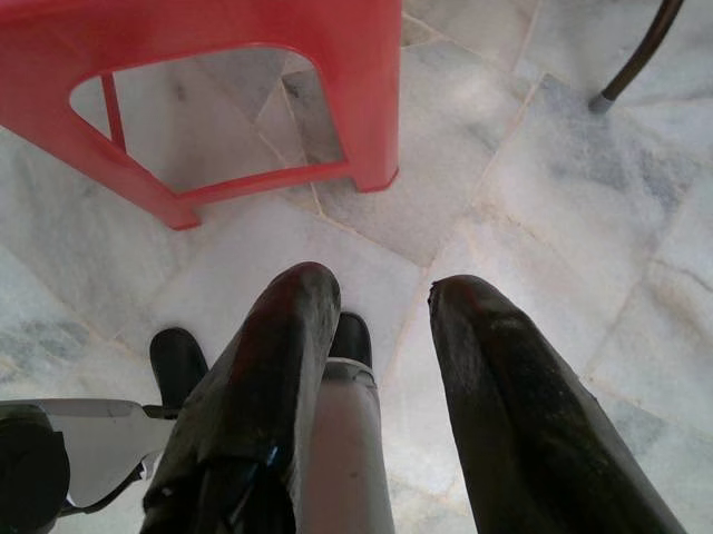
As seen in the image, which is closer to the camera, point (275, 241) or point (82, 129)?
point (82, 129)

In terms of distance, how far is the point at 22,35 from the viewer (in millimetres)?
204

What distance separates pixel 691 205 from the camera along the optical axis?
2.122 feet

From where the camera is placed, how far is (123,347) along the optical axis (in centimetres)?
64.1

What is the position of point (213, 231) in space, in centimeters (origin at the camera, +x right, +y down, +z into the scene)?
(-19.7, -4.5, 64.0)

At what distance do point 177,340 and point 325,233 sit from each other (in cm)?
25.7

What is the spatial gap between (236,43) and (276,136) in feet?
1.37

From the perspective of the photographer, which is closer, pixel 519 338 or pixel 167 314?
pixel 519 338

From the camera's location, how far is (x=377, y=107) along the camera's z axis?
0.36 meters

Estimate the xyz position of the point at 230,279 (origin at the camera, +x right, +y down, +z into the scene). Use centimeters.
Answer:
(-17.3, 2.4, 64.0)

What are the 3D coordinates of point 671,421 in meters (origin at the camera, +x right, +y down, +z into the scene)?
(0.469, 0.231, 0.643)

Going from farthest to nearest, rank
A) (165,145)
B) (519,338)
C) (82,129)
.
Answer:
(165,145)
(82,129)
(519,338)

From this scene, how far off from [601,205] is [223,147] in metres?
0.56

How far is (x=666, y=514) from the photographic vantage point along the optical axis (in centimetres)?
5.2

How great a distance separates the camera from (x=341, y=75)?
0.945 feet

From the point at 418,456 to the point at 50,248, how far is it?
0.61 meters

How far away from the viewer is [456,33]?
643 mm

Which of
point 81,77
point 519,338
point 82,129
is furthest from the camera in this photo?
point 82,129

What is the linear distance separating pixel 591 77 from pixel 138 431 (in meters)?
0.73

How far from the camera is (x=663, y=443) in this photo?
643 mm

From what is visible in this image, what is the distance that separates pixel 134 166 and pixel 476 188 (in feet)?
1.47

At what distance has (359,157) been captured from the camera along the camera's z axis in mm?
483

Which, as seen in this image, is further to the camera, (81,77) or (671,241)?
(671,241)
